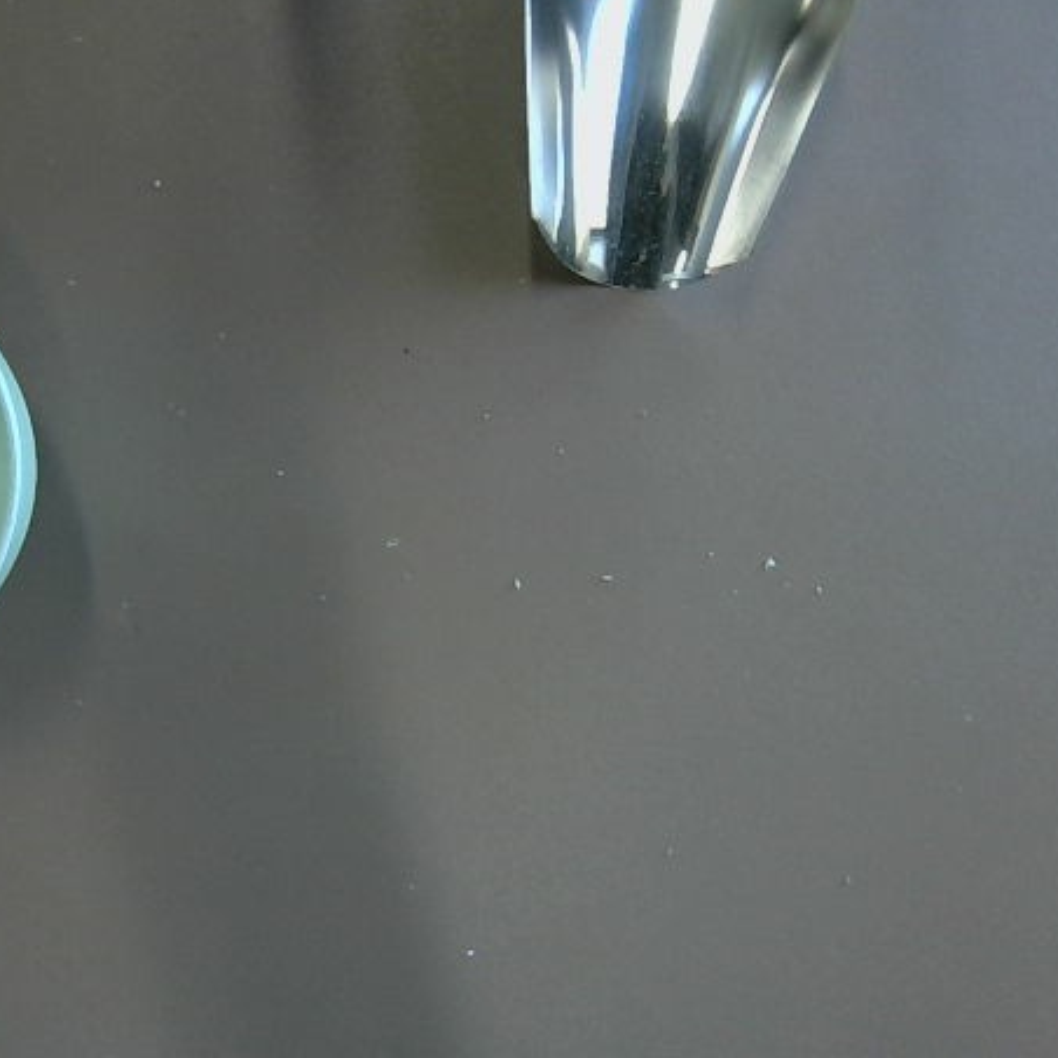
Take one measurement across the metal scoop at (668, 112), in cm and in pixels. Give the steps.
Physical size ≈ 8.6 cm
Opposite edges: (525, 112), (813, 112)
Size in the image = 813 - 525 = 288 px
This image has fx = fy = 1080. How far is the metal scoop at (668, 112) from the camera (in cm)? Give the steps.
Distance = focal length × physical size / size in the image = 1080 × 8.6 / 288 = 32.2 cm
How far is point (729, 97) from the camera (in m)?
0.32
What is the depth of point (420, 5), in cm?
34.7
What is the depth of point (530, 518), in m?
0.35
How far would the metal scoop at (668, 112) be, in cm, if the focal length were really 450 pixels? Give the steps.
Distance = focal length × physical size / size in the image = 450 × 8.6 / 288 = 13.4 cm
